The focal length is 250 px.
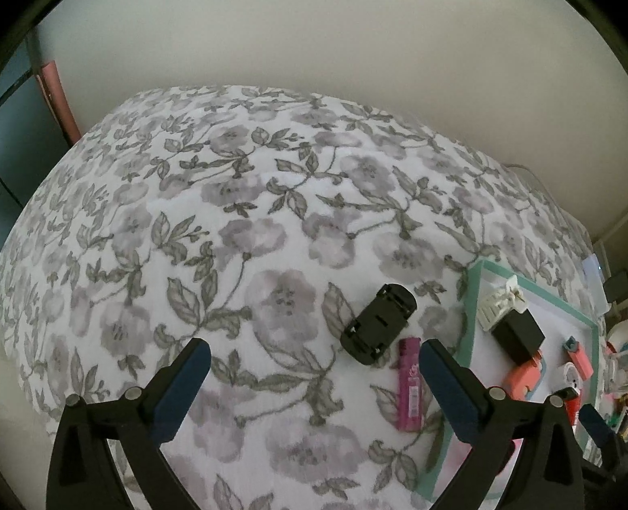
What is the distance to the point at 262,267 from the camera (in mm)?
228

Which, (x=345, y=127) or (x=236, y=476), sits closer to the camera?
(x=236, y=476)

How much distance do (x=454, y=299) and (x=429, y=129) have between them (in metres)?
0.32

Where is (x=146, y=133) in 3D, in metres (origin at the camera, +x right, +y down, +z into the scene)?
(-0.313, -0.234, 0.350)

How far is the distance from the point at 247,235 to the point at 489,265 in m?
0.25

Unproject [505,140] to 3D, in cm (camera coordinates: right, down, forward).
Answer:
(37.2, -23.3, 34.1)

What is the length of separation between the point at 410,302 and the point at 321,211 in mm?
130

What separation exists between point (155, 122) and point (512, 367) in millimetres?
680

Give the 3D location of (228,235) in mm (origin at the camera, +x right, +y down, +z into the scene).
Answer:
(-87, -20, 243)

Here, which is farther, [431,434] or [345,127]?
[345,127]

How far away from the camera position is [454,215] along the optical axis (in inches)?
10.80

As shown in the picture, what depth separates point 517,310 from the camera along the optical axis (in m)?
0.17

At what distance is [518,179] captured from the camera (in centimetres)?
34.3

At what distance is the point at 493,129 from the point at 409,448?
1.706 feet

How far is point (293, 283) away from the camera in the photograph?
0.726 feet

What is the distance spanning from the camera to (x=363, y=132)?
34.6cm

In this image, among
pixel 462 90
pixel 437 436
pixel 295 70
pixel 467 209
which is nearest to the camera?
pixel 437 436

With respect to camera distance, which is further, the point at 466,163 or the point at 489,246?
the point at 466,163

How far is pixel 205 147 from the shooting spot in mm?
318

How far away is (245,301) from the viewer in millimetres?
211

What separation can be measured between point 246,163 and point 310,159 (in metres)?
0.08

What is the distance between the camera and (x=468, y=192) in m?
0.30

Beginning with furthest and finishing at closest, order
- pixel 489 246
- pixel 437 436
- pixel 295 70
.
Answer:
pixel 295 70 > pixel 489 246 > pixel 437 436
